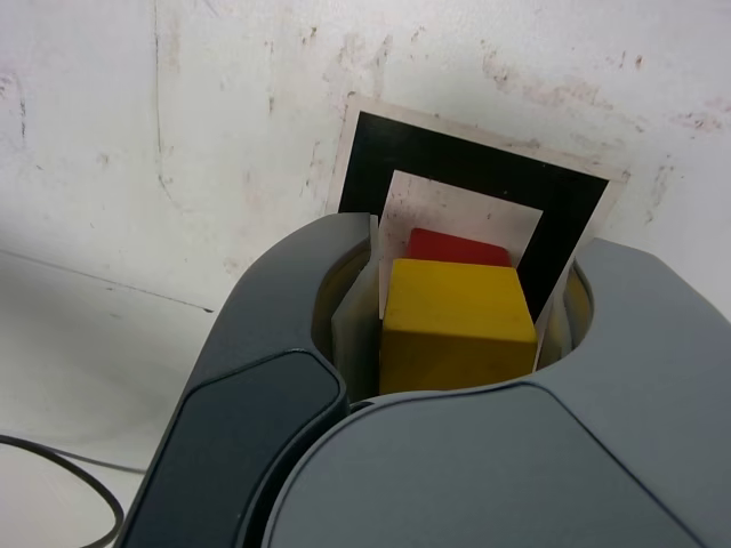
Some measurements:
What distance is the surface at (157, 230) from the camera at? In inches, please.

7.9

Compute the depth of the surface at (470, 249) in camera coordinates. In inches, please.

7.0

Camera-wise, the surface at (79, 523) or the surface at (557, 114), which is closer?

surface at (557, 114)

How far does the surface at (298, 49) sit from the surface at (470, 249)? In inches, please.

3.9

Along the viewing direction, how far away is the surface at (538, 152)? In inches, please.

6.4

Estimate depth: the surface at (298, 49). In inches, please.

6.2

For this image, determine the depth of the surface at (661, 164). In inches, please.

6.3

